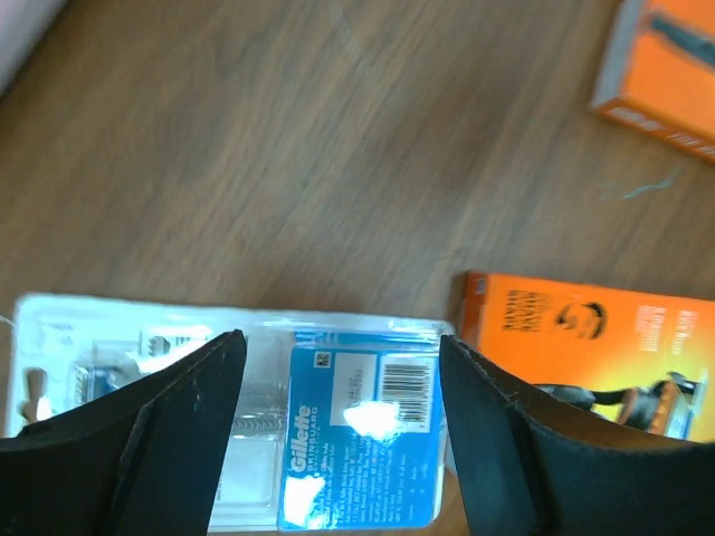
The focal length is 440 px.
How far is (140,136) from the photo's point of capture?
19.5cm

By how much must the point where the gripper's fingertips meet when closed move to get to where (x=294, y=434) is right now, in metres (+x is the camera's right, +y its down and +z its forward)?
(-0.022, 0.046, 0.039)

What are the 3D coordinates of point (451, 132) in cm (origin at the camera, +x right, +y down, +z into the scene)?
(4.4, -7.1, 22.0)

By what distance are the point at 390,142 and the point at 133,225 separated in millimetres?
126

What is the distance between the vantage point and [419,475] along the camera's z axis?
0.196 metres

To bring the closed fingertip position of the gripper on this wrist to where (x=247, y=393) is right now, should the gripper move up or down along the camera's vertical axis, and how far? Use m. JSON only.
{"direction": "down", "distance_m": 0.033}

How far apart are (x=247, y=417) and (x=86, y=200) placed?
12.1 cm

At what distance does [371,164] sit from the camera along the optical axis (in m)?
0.214

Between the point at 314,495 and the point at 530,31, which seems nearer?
the point at 314,495

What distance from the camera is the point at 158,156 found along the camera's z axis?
0.196 metres

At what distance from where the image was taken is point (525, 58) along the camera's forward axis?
0.227 meters

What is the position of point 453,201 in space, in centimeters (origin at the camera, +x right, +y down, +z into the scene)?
(4.5, -3.6, 22.1)

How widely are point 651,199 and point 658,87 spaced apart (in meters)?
0.060

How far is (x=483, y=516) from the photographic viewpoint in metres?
0.097

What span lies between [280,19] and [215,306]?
0.456 feet

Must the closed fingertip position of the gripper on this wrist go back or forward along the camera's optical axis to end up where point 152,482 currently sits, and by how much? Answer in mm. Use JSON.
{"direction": "back", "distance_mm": 65}

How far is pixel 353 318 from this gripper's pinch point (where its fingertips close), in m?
0.064

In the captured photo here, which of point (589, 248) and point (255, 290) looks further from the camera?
point (589, 248)

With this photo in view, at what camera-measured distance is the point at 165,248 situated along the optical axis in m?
0.198

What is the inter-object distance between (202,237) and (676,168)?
0.259 m

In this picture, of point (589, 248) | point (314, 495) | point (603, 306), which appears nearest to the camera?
point (314, 495)

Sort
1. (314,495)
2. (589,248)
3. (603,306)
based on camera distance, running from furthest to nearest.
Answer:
(589,248), (603,306), (314,495)

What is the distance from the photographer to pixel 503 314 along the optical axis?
20.2 centimetres

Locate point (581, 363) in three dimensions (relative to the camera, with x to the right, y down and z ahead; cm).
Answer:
(10.5, 4.4, 20.9)

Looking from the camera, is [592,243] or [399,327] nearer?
[399,327]

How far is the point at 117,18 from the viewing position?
192mm

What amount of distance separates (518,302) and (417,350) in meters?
0.053
